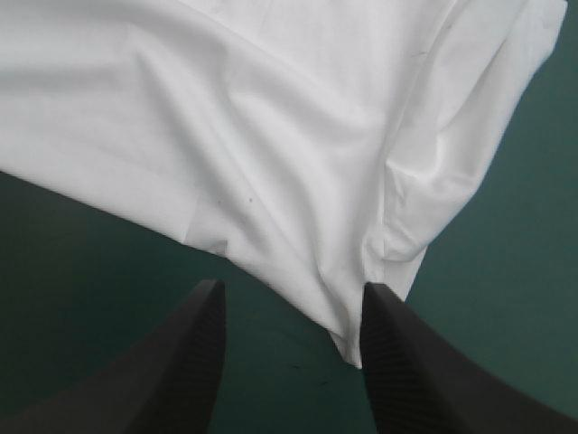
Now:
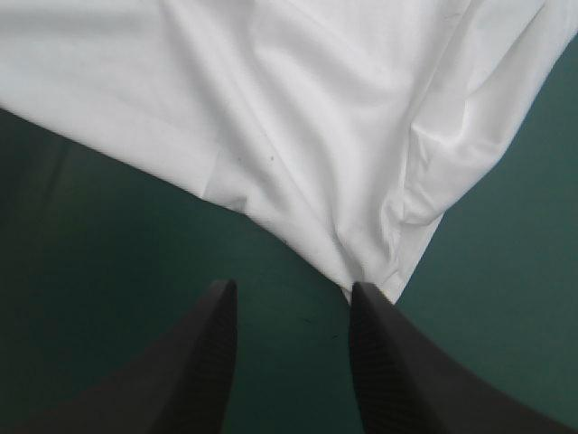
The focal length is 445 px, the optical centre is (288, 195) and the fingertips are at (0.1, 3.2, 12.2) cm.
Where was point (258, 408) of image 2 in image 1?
out of view
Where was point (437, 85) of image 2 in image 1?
[408, 122]
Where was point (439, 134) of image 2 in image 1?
[413, 169]
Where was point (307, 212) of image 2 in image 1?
[289, 253]
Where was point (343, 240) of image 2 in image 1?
[327, 281]
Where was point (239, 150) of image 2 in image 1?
[219, 193]
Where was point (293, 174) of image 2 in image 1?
[274, 216]
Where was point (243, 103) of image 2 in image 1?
[221, 147]
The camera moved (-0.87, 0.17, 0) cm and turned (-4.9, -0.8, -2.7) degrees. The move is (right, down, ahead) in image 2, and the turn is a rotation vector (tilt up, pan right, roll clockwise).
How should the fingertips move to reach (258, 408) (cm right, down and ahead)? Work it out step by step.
Same point in image 1: out of view, so can't triangulate
Depth ≈ 29.2 cm
Right of the camera ≈ -1.9 cm
Down from the camera ≈ 13.8 cm
From the fingertips = (right, down, depth) − fingertips = (-1.9, 13.8, 29.2) − (0.1, 3.2, 12.2) = (-2.0, 10.6, 17.0) cm
Would the fingertips close on that exact spot? no
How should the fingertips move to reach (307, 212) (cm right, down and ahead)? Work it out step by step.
Same point in image 1: (289, 253)
Lens distortion: small
With the camera's turn undone = (289, 253) rotated by (4.9, 0.8, 2.7) degrees = (293, 215)
Disparity in x = 293 − 307 = -14 px
Pixels from centre = 293 − 288 = 5 px
Depth = (focal length × move right − pixels from centre × move ahead) ÷ disparity = (445 × (-0.87) − 5 × 0) ÷ (-14) = (-387.15 − 0) ÷ (-14) = -387.15 ÷ (-14) = 27.7 cm
Right of the camera = (x − centre x) × depth ÷ focal length = (307 − 288) × 27.7 ÷ 445 = 1.2 cm
Down from the camera = (y − centre y) × depth ÷ focal length = (212 − 195) × 27.7 ÷ 445 = 1.1 cm
From the fingertips = (right, down, depth) − fingertips = (1.2, 1.1, 27.7) − (0.1, 3.2, 12.2) = (1.1, -2.1, 15.5) cm
Would the fingertips close on that exact spot? no
